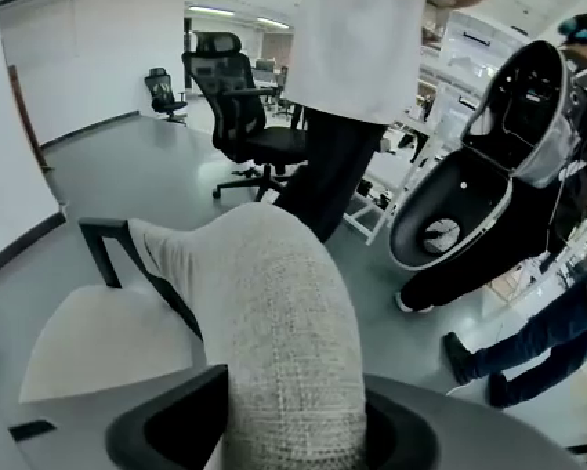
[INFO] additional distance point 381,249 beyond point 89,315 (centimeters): 118.0
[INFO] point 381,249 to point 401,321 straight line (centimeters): 54.6
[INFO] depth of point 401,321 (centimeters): 103.0
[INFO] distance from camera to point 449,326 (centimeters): 106.7
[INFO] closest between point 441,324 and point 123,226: point 123,226
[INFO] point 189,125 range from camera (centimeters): 325.7
